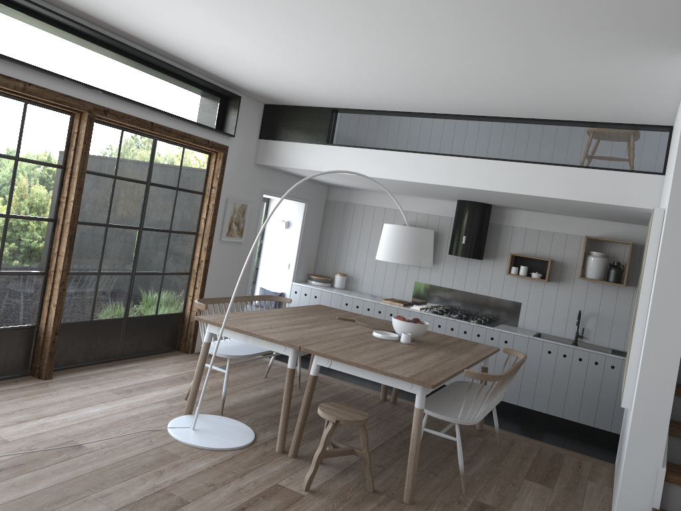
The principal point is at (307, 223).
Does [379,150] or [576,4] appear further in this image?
[379,150]

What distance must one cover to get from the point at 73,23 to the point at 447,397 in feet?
13.1

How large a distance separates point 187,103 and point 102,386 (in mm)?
2769

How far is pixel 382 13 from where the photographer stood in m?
3.39

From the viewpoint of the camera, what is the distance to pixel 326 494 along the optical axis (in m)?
3.52

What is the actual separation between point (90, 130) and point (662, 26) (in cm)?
396

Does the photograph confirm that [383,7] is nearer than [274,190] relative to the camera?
Yes

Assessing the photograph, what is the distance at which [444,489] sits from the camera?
387 cm

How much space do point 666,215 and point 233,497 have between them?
2895 mm

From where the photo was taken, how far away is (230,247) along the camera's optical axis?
6.60 metres

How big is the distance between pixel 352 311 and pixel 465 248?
63.8 inches

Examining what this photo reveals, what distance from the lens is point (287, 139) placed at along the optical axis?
6574mm

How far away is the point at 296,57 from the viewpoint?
4603mm

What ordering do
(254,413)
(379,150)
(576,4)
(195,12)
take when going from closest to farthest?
(576,4) → (195,12) → (254,413) → (379,150)

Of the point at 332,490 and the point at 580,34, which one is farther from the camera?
the point at 332,490

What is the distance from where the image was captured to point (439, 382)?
143 inches

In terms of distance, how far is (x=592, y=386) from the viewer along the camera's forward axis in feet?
20.0

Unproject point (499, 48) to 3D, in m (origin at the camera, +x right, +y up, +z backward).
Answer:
(1.19, 1.09, -3.64)

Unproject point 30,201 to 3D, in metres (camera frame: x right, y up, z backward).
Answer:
(-2.13, 0.17, -4.53)

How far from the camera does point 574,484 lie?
4346 millimetres

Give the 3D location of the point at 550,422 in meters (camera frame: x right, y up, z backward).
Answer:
(2.62, -2.12, -6.27)

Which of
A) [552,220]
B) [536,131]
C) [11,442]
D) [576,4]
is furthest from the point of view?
[552,220]

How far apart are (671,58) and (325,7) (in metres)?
2.00
